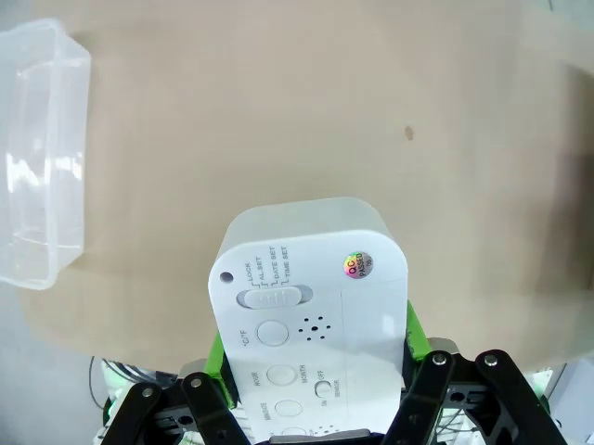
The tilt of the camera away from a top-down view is 11 degrees.
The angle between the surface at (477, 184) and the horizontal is 0 degrees.
